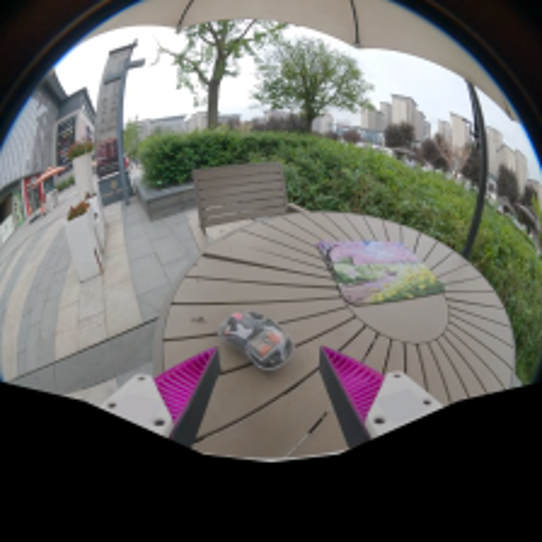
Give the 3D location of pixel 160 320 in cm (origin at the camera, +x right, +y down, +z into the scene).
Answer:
(-16.8, 7.7, 28.5)

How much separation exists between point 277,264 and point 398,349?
0.27 metres

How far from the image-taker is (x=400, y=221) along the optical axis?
166.6 centimetres

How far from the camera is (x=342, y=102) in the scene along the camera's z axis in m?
4.63

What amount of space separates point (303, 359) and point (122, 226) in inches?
134.73

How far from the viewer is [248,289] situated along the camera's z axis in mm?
356

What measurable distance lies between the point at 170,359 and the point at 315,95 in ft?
22.71

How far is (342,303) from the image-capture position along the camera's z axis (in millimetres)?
330

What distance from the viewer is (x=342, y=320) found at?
299 millimetres

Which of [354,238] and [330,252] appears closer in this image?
[330,252]

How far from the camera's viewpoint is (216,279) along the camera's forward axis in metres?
0.37

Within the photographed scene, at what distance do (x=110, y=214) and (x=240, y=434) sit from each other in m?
4.51

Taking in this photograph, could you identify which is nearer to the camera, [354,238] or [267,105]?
[354,238]

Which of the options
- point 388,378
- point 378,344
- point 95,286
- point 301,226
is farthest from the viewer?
point 95,286

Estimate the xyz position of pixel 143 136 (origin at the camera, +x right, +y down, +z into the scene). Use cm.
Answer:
(-304.8, -319.5, 356.5)

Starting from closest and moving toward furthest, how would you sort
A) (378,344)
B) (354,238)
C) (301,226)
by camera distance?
(378,344) → (354,238) → (301,226)

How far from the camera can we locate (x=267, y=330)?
0.26 m

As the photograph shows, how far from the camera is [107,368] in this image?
89.3 cm

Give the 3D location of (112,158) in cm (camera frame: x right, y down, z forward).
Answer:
(-370.1, -260.4, 328.0)

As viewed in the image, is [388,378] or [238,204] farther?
[238,204]

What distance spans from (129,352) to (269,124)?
6183 millimetres

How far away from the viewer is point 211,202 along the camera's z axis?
97.5cm

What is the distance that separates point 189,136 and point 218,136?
50.6 centimetres
